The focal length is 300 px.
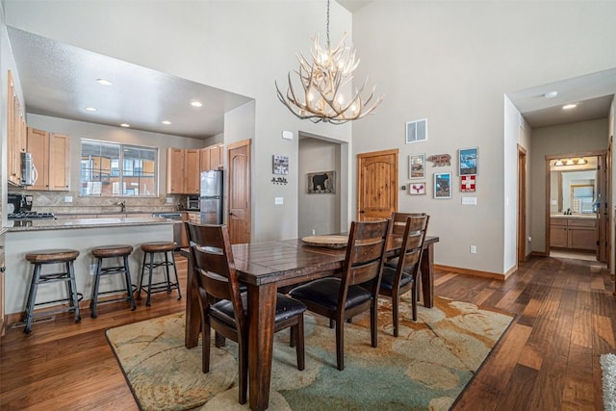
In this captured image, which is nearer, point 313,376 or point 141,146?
point 313,376

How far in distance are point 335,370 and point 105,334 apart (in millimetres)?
1904

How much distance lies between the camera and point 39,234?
2.82 metres

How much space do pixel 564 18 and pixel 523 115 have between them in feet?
6.09

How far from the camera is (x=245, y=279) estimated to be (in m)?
1.50

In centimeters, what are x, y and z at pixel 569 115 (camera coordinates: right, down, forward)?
(471, -161, 534)

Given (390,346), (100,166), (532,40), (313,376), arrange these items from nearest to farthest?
1. (313,376)
2. (390,346)
3. (532,40)
4. (100,166)

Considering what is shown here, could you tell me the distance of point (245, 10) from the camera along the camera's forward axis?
429cm

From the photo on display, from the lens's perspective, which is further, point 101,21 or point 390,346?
point 101,21

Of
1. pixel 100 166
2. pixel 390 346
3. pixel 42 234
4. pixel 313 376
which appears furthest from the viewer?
pixel 100 166

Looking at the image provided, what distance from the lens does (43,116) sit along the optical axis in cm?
535

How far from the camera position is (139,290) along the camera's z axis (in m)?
3.34

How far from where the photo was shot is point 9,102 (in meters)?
2.81

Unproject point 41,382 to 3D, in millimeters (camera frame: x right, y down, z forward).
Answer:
(-1598, 1063, 1778)

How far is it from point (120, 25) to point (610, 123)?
685cm

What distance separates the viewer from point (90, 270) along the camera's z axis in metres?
3.11

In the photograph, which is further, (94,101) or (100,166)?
(100,166)

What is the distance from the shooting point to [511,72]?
13.5 ft

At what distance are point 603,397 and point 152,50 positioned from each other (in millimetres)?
4851

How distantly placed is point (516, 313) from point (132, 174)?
726 centimetres

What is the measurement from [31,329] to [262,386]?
7.59 feet

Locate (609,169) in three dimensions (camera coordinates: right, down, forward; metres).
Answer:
(4.66, -0.55, 4.58)

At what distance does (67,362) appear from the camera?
78.8 inches
